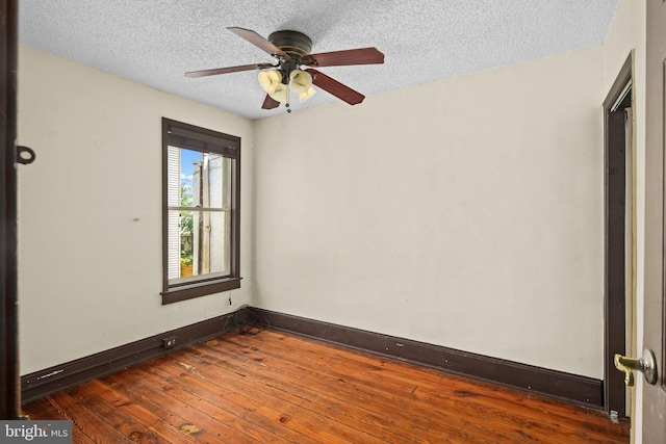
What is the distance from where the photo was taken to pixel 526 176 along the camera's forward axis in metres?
2.63

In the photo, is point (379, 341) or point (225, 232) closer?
point (379, 341)

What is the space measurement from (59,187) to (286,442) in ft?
8.11

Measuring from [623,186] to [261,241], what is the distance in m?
3.44

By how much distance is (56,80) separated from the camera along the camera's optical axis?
2605 millimetres

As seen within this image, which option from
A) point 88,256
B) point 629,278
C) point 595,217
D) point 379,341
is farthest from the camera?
point 379,341

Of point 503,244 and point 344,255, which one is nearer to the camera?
point 503,244

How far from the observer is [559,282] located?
2.51 metres

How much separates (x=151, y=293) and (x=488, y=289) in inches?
119

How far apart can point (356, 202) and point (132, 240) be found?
212cm

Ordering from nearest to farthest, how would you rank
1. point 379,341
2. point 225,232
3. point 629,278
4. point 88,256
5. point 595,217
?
point 629,278 → point 595,217 → point 88,256 → point 379,341 → point 225,232

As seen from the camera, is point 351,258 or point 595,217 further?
point 351,258

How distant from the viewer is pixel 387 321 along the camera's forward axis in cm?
331

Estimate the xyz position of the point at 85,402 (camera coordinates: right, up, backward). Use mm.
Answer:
(-1757, -1287, -2445)

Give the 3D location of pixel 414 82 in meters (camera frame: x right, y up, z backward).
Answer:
(0.73, 1.25, -3.07)

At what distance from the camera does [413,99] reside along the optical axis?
314 centimetres

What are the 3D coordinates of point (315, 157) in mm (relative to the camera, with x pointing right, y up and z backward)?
(-188, 708, -3775)

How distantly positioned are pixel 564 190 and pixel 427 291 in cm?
133

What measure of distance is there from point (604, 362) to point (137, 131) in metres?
4.12

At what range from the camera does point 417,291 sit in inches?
123

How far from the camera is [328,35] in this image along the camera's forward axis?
7.50 feet

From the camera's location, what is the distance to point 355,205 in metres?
3.50

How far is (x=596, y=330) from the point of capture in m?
2.40
